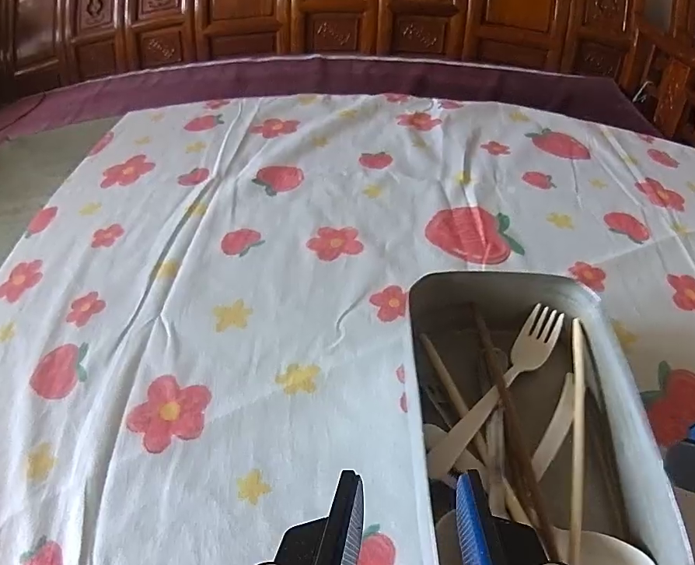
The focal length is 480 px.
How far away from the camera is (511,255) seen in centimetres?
38.0

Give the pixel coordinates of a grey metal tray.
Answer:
(639,418)

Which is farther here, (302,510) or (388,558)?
(302,510)

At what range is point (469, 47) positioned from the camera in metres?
1.126

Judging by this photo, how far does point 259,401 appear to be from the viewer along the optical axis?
0.284 metres

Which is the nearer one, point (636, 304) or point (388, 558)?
point (388, 558)

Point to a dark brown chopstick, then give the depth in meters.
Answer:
(508,418), 0.245 meters

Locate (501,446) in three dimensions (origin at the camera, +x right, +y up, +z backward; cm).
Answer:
(8.0, -8.5, -23.1)

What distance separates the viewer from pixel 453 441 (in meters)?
0.232

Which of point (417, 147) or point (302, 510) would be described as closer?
point (302, 510)

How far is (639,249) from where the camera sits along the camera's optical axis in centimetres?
39.1

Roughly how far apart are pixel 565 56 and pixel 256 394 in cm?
123.4

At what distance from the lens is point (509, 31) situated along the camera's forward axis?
1.087 m

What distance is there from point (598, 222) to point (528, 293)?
0.634 ft

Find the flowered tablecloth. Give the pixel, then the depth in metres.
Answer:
(196, 317), 0.336 metres

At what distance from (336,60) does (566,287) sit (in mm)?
992

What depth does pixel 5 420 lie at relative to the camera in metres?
0.274

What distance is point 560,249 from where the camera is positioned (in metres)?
0.388

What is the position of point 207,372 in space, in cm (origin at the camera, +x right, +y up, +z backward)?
(-9.2, -5.6, -30.0)

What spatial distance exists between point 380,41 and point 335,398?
1114 mm
